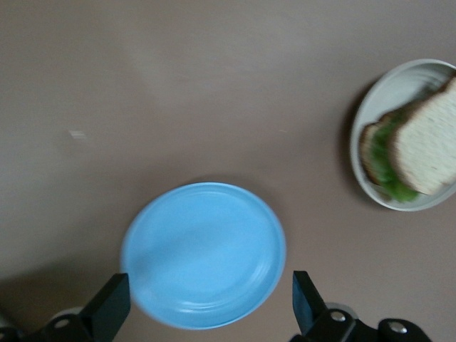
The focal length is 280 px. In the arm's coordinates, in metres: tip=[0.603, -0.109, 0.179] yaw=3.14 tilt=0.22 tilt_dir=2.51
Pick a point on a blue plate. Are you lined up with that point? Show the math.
Blue plate: at (203, 249)
Where the gripper would land: (195, 196)
Error right in the picture: about 0.006 m
Error up in the picture: about -0.075 m
Picture right, in the arm's axes = (cos(yaw), sin(yaw)) = (cos(3.14), sin(3.14)) = (-1.000, 0.002)
Picture up, in the arm's axes = (-sin(yaw), cos(yaw)) = (-0.002, -1.000)
Move = error right * picture right + error up * picture up = 0.006 * (-1.000, 0.002) + (-0.075) * (-0.002, -1.000) = (-0.006, 0.075) m
New position = tip + move = (0.603, -0.109) + (-0.006, 0.075) = (0.597, -0.034) m
Length of the move = sqrt((-0.006)^2 + 0.075^2) = 0.075 m
Lined up (within 0.02 m)? 0.075 >= 0.02, so no
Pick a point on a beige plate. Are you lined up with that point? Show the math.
Beige plate: at (417, 78)
Where the gripper would land: (195, 196)
Error right in the picture: about 0.298 m
Error up in the picture: about 0.136 m
Picture right, in the arm's axes = (cos(yaw), sin(yaw)) = (cos(3.14), sin(3.14)) = (-1.000, 0.002)
Picture up, in the arm's axes = (-sin(yaw), cos(yaw)) = (-0.002, -1.000)
Move = error right * picture right + error up * picture up = 0.298 * (-1.000, 0.002) + 0.136 * (-0.002, -1.000) = (-0.298, -0.135) m
New position = tip + move = (0.603, -0.109) + (-0.298, -0.135) = (0.305, -0.244) m
Length of the move = sqrt((-0.298)^2 + (-0.135)^2) = 0.327 m
Lined up (within 0.02 m)? 0.327 >= 0.02, so no
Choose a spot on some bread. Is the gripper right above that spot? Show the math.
Bread: at (422, 147)
Where the gripper would land: (195, 196)
Error right in the picture: about 0.277 m
Error up in the picture: about 0.050 m
Picture right, in the arm's axes = (cos(yaw), sin(yaw)) = (cos(3.14), sin(3.14)) = (-1.000, 0.002)
Picture up, in the arm's axes = (-sin(yaw), cos(yaw)) = (-0.002, -1.000)
Move = error right * picture right + error up * picture up = 0.277 * (-1.000, 0.002) + 0.050 * (-0.002, -1.000) = (-0.277, -0.049) m
New position = tip + move = (0.603, -0.109) + (-0.277, -0.049) = (0.326, -0.158) m
Length of the move = sqrt((-0.277)^2 + (-0.049)^2) = 0.281 m
Lined up (within 0.02 m)? 0.281 >= 0.02, so no
